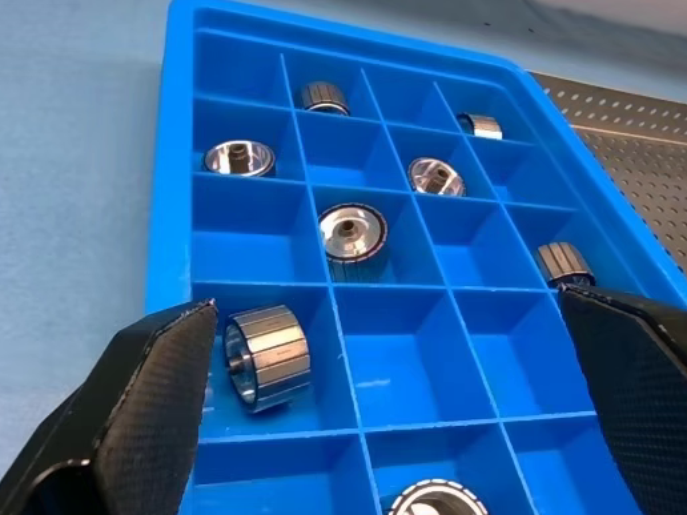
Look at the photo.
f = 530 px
which farther the point at x=549, y=304 or the point at x=195, y=370: The point at x=549, y=304
which farther the point at x=430, y=491 or the point at x=382, y=36: The point at x=382, y=36
which farther the point at x=108, y=75 or the point at x=266, y=422: The point at x=108, y=75
